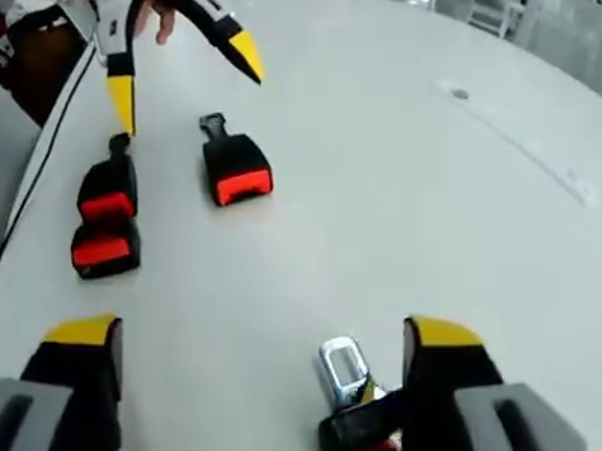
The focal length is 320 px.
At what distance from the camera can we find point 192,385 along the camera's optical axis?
160mm

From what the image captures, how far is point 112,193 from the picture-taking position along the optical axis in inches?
8.64

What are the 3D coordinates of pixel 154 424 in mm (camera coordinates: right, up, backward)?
(-75, -117, -141)

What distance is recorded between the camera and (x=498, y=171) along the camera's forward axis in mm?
297

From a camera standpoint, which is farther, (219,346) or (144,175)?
(144,175)

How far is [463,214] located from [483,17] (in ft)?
10.077

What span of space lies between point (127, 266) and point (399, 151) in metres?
0.272

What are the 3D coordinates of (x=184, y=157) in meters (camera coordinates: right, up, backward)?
(-0.117, 0.068, -0.301)

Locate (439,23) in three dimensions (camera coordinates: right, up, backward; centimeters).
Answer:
(47.4, 60.9, -79.5)

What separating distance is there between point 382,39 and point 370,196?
0.511 metres

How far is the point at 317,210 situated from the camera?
0.256m

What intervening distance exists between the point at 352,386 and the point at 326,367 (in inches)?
0.82

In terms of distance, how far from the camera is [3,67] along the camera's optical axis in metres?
0.944

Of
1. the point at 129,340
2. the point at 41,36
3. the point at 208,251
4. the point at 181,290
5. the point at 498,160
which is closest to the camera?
the point at 129,340

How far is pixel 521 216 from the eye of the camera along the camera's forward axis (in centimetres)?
25.3

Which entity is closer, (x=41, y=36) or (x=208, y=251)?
(x=208, y=251)

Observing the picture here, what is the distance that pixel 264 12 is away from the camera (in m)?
0.798

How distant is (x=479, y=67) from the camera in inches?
20.49

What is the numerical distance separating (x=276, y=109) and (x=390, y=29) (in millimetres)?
529

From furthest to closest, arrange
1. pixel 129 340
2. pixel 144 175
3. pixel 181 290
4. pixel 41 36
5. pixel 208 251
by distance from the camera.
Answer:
pixel 41 36 > pixel 144 175 > pixel 208 251 > pixel 181 290 > pixel 129 340

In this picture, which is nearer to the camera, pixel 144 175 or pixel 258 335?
pixel 258 335

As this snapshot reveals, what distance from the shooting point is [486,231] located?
0.795 ft

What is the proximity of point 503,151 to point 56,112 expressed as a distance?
666 mm
